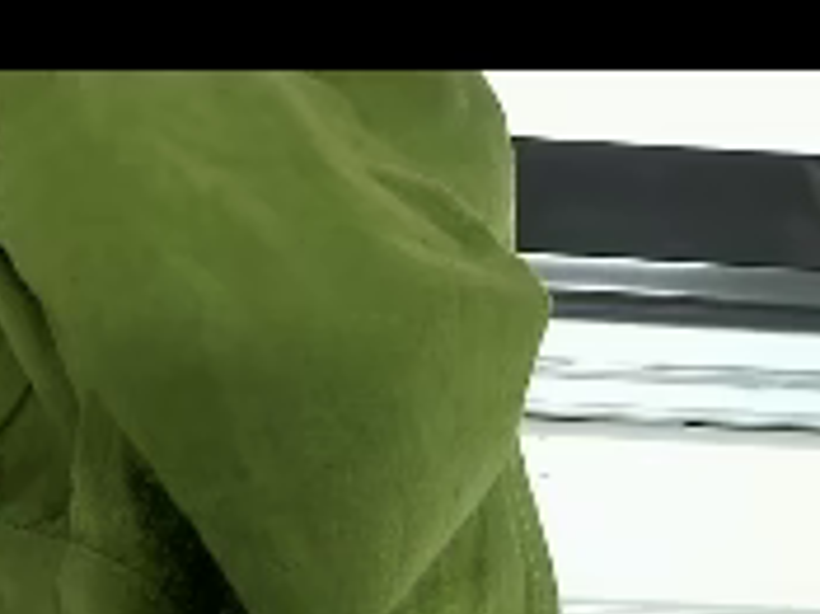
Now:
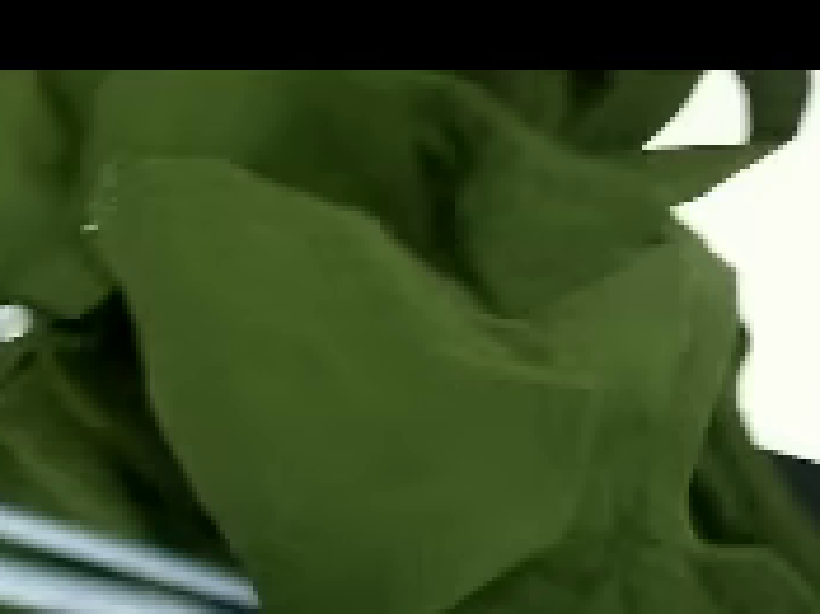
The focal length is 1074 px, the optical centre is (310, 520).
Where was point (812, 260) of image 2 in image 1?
out of view
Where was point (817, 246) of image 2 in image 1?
out of view
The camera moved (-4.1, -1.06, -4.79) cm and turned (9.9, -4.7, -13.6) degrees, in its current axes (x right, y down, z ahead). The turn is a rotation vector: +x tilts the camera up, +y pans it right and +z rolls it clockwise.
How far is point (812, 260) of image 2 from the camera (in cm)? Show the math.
In image 1: out of view, so can't triangulate
Depth by eye ≈ 40.6 cm
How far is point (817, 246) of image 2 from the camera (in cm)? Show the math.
In image 1: out of view, so can't triangulate
Depth by eye ≈ 40.5 cm
